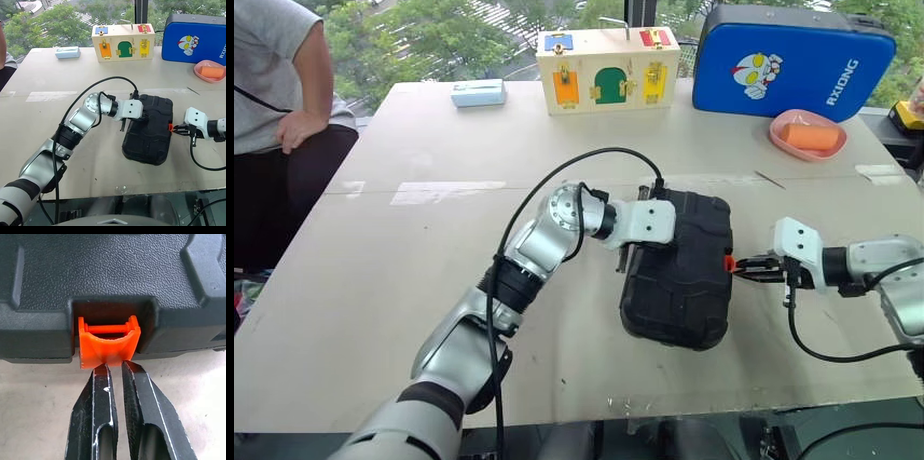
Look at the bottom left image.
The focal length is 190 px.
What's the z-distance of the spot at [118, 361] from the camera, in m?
0.095 meters.
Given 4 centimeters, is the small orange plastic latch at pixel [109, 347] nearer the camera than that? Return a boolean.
False
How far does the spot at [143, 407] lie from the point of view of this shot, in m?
0.064 meters.
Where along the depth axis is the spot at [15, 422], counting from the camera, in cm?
11.4 centimeters.
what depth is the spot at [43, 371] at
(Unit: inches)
5.1 inches.
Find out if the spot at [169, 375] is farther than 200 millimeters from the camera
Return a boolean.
False
